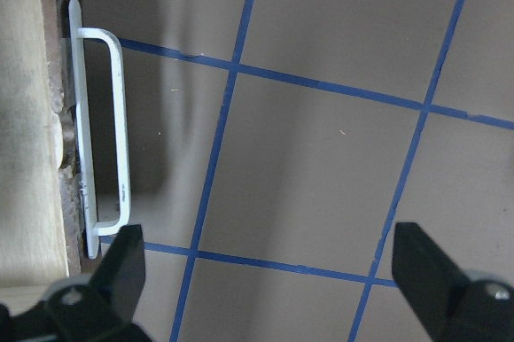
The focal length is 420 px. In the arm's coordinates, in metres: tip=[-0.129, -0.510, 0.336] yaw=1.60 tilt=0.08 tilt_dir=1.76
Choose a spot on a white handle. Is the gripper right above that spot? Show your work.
White handle: pixel (97, 229)
Where the gripper would land: (231, 113)
Gap right in the image: about -0.116 m
Gap up in the image: about -0.069 m
Image right, in the arm's axes = (cos(yaw), sin(yaw)) = (cos(1.60), sin(1.60)) = (-0.029, 1.000)
Image up, in the arm's axes = (-sin(yaw), cos(yaw)) = (-1.000, -0.029)
Move = gap right * image right + gap up * image up = -0.116 * (-0.029, 1.000) + (-0.069) * (-1.000, -0.029) = (0.072, -0.114) m
Goal = tip + move = (-0.129, -0.510) + (0.072, -0.114) = (-0.057, -0.624) m
Distance to move = sqrt(0.072^2 + (-0.114)^2) = 0.135 m
Lined up (within 0.02 m)? 0.135 >= 0.02, so no
